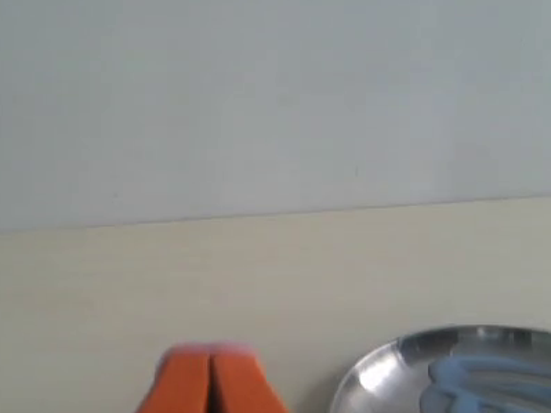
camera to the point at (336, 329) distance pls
Roughly 21.2 inches
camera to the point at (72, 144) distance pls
Roughly 25.3 inches
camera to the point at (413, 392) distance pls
Roughly 18.3 inches
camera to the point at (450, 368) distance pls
Roughly 19.3 inches
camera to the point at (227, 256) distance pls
Roughly 25.3 inches
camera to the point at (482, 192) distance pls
Roughly 30.6 inches
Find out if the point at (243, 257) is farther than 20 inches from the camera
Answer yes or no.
Yes
